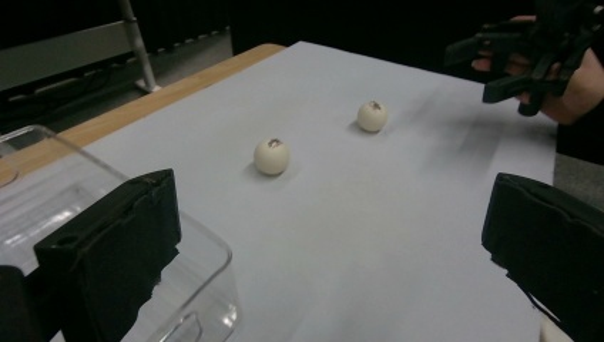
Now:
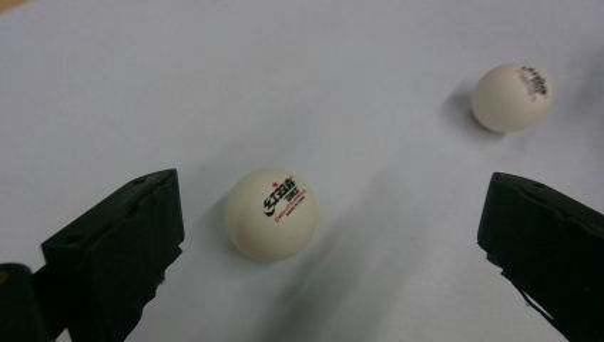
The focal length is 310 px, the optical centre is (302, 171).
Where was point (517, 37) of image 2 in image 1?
[386, 99]
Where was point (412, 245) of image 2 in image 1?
[334, 170]
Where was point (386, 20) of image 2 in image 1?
[321, 99]
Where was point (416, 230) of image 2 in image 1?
[336, 165]
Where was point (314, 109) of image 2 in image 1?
[288, 132]
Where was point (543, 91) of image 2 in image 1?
[379, 108]
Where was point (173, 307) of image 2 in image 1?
[235, 193]
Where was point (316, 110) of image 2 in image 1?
[289, 133]
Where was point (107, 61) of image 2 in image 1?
[195, 126]
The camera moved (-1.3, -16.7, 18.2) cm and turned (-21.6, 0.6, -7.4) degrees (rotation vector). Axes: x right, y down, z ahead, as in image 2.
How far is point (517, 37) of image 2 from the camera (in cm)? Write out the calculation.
Same point in image 1: (386, 99)
Lens distortion: small
With the camera's turn undone = (386, 99) rotated by (21.6, -0.6, 7.4) degrees = (415, -28)
Parallax in x = 415 - 517 = -102 px
Pixels from centre = 415 - 302 = 113 px
Depth = (focal length * move right - pixels from centre * move ahead) / parallax = (310 * (-1.3) - 113 * 18.2) / (-102) = (-403 - 2056.6) / (-102) = -2459.6 / (-102) = 24.1 cm
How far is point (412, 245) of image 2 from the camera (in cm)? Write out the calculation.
Same point in image 1: (334, 170)
Lens distortion: small
With the camera's turn undone = (334, 170) rotated by (21.6, -0.6, 7.4) degrees = (341, 52)
Parallax in y = 52 - 245 = -193 px
Pixels from centre = 52 - 171 = -119 px
Depth = (focal length * move down - pixels from centre * move ahead) / parallax = (310 * (-16.7) - (-119) * 18.2) / (-193) = (-5177 - (-2165.8)) / (-193) = -3011.2 / (-193) = 15.6 cm
